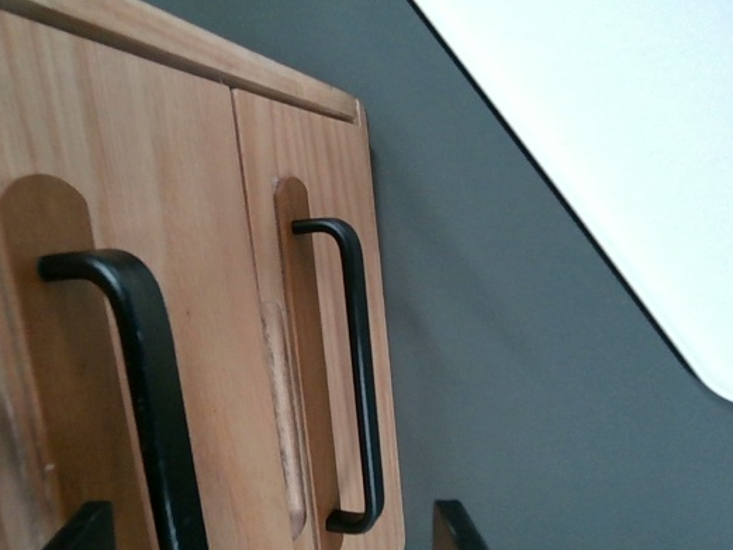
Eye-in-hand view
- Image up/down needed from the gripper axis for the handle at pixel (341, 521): down
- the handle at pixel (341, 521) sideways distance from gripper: right 31 millimetres
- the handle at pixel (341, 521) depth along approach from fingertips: 135 millimetres
